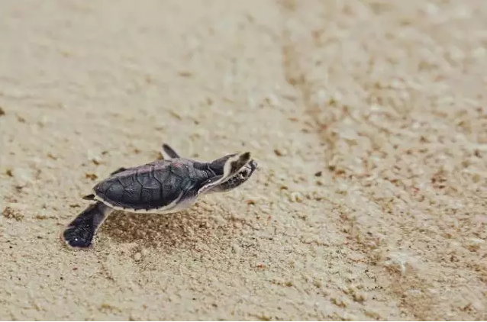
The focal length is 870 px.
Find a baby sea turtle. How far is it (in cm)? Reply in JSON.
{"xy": [156, 190], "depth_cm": 35.4}
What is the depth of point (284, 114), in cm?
45.1
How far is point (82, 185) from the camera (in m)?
0.40
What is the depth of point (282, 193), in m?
0.40
